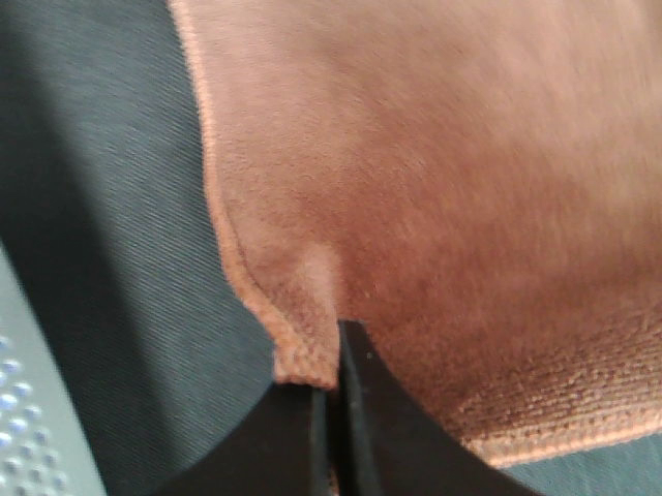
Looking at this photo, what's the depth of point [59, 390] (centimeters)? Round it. 23cm
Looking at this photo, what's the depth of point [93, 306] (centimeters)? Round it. 24cm
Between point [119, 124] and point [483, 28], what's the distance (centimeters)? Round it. 17cm
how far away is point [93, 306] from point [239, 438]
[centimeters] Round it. 20cm
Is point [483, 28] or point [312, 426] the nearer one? Point [312, 426]
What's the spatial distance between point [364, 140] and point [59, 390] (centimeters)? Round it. 18cm
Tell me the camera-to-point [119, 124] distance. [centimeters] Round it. 23cm
